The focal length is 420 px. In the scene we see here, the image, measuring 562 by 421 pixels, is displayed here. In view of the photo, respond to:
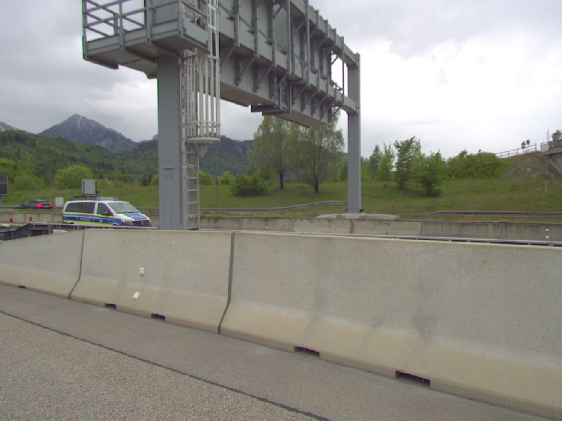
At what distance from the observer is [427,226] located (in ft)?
67.8

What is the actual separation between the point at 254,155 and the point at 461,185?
27492 millimetres

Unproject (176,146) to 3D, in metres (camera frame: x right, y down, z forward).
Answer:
(-2.36, -1.41, 9.41)

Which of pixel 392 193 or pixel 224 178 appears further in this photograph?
pixel 224 178

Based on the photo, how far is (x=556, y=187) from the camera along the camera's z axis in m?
49.7

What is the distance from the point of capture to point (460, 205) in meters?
41.1

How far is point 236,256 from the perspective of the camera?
4.94m

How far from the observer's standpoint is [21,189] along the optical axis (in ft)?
259

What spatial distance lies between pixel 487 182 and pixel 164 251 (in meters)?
55.5

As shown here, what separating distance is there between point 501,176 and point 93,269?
60224 mm

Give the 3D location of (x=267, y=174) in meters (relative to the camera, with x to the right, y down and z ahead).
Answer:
(-1.95, -5.04, 60.20)

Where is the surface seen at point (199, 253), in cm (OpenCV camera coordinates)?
(-104, 53, 533)

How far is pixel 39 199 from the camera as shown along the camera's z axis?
6973cm

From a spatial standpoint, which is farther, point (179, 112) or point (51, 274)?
point (179, 112)

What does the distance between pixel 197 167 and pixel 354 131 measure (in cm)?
1483

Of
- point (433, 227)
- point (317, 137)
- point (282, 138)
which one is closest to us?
point (433, 227)

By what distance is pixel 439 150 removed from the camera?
48770mm

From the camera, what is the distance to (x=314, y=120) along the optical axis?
19061mm

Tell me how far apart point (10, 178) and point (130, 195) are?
26.1m

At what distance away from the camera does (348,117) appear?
22905mm

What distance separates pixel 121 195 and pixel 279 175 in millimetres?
26044

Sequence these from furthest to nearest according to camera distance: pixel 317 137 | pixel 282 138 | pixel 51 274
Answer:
pixel 282 138, pixel 317 137, pixel 51 274

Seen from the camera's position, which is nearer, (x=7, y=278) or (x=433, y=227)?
(x=7, y=278)
